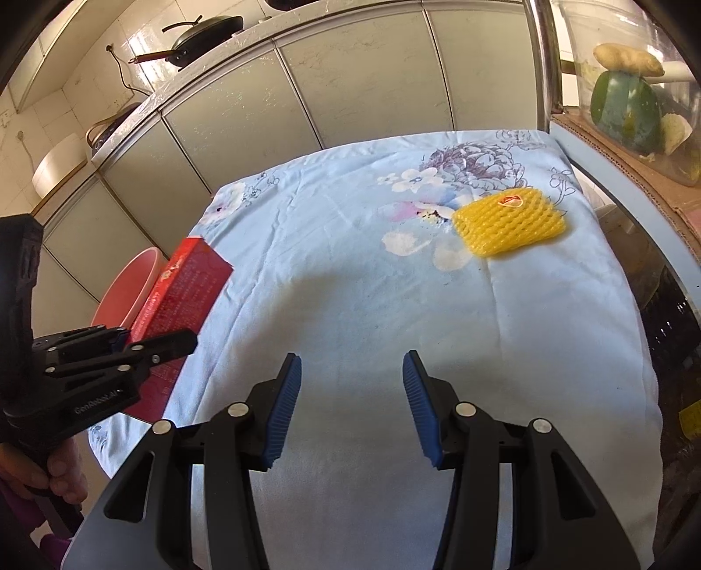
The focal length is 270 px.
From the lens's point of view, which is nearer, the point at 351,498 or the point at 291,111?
the point at 351,498

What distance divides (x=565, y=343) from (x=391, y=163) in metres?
0.250

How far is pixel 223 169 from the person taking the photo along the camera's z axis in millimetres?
710

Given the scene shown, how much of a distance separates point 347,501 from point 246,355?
125 mm

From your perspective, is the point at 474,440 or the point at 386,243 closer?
the point at 474,440

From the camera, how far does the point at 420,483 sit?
0.339 feet

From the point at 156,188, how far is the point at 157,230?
0.649 feet

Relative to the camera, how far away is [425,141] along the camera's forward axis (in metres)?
0.276

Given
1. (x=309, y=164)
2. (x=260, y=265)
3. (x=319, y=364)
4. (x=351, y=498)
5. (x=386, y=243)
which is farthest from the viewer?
(x=309, y=164)

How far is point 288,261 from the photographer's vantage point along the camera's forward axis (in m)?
0.237

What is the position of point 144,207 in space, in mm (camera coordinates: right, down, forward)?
(-773, -305, 751)

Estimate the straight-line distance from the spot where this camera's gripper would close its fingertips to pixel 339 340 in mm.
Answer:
44

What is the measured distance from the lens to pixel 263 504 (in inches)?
4.44

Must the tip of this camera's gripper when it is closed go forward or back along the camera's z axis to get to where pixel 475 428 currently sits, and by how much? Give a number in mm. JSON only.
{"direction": "back", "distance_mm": 63}

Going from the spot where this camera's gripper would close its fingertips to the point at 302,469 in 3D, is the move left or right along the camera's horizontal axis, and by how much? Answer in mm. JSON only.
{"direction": "left", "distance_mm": 29}

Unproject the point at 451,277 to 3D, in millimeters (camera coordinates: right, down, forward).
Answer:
(67, -8, 173)

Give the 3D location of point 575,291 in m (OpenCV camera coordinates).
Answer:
(0.144, 0.001, 0.129)

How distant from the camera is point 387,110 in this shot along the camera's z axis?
62.1 cm

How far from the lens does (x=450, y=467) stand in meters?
0.064

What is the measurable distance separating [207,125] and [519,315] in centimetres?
84.3

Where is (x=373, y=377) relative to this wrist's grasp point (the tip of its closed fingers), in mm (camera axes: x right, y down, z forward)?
(11, 14, 20)

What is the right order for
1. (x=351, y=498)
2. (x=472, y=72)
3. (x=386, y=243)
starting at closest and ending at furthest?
(x=351, y=498) < (x=386, y=243) < (x=472, y=72)

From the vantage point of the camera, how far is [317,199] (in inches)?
11.18

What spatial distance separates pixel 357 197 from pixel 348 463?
9.15 inches

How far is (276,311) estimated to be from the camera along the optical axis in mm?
204

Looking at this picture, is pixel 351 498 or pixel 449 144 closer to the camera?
pixel 351 498

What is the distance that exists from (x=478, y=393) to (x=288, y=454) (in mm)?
111
